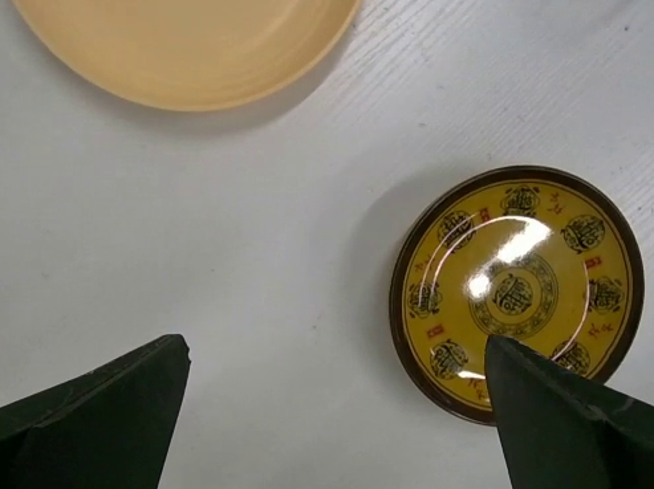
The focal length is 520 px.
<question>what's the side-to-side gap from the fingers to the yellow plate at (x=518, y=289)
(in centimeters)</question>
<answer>Best guess: 10.4 centimetres to the right.</answer>
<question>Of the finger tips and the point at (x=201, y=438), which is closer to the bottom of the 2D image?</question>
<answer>The point at (x=201, y=438) is closer to the bottom edge than the finger tips.</answer>
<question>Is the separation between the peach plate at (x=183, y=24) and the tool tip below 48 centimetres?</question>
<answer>Yes</answer>
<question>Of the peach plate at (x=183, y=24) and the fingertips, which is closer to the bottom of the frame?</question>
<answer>The fingertips are nearer the bottom of the frame than the peach plate at (x=183, y=24).</answer>
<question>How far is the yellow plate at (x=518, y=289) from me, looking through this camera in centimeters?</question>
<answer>It's about 30.7 centimetres away.</answer>
